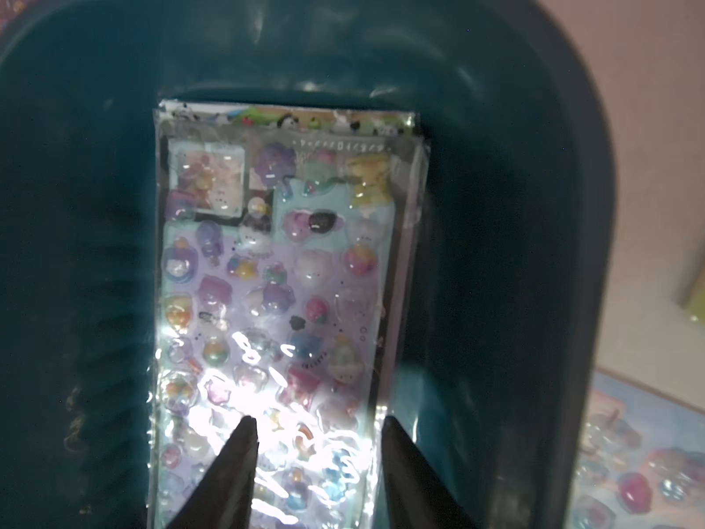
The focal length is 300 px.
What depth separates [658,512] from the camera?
125 millimetres

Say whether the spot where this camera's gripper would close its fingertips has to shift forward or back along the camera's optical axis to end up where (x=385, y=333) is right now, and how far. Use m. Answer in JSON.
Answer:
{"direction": "forward", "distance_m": 0.026}

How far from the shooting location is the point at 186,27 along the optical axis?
8.7 cm

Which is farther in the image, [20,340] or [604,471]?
[604,471]

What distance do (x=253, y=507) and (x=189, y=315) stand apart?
84 millimetres

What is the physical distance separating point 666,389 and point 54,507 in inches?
9.50

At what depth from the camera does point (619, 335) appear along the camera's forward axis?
12.2cm

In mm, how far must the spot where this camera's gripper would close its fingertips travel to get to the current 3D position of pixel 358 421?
33

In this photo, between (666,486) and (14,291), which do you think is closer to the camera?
(14,291)

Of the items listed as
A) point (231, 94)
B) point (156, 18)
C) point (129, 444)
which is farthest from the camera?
point (129, 444)

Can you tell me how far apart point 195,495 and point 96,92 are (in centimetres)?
12.7

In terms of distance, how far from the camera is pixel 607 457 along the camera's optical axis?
126 mm

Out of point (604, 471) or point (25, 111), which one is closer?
point (25, 111)

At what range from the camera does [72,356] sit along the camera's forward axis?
111 millimetres

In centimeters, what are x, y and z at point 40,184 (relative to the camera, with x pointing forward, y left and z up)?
(9.6, 11.6, 2.8)

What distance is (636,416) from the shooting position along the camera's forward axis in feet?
0.41

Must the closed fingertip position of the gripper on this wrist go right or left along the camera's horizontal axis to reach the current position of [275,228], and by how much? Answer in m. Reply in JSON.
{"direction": "left", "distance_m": 0.020}

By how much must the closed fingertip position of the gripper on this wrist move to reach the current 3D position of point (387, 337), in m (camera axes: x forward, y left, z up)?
(0.026, -0.024, 0.023)

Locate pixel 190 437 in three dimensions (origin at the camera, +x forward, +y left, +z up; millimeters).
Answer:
(124, 73, -72)

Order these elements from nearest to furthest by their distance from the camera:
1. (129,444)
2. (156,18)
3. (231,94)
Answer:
(156,18)
(231,94)
(129,444)

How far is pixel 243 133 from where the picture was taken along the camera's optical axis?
11.2cm

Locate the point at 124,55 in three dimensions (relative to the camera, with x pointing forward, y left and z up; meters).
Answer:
(0.092, 0.078, 0.067)

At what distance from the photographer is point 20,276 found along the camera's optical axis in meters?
0.10

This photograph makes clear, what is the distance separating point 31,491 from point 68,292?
0.07 m

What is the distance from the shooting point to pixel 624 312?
121mm

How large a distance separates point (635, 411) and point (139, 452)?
0.21 metres

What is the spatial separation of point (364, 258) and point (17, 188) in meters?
0.13
